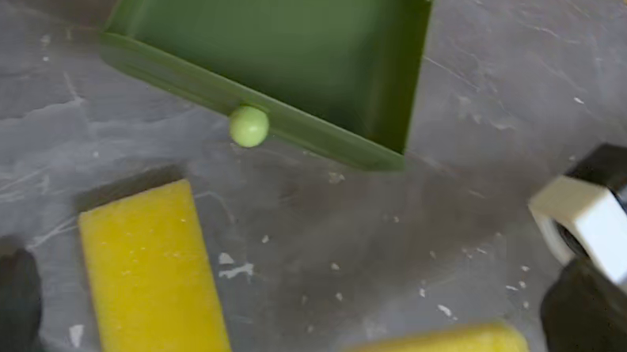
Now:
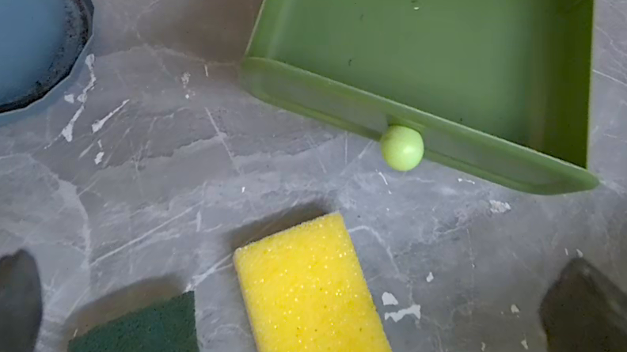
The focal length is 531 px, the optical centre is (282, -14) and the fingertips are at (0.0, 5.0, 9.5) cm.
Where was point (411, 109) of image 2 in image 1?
[259, 94]
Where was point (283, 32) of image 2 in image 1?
[146, 8]
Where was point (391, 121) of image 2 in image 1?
[241, 102]
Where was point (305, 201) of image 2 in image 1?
[156, 167]
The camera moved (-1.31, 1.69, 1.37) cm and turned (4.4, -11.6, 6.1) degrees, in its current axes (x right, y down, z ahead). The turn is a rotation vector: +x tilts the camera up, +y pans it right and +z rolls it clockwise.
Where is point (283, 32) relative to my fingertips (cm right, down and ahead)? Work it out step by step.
In image 1: (146, 8)
Lens distortion: small
With the camera's turn undone = (146, 8) rotated by (-4.4, 11.6, -6.1) degrees = (261, 56)
Shift in y = 56 − 32 = 24 px
Pixels from centre = 56 − (-14) = 70 px
Depth = (focal length × move down − pixels from centre × move ahead) / shift = (531 × 1.69 − 70 × 1.37) / 24 = (897.39 − 95.9) / 24 = 801.49 / 24 = 33.4 cm
Right of the camera ≈ 0.0 cm
Down from the camera ≈ 2.7 cm
Offset = (right, down, depth) − fingertips = (0.0, 2.7, 33.4) − (0.0, 5.0, 9.5) = (0.0, -2.3, 23.9) cm
Would the fingertips close on that exact spot? no
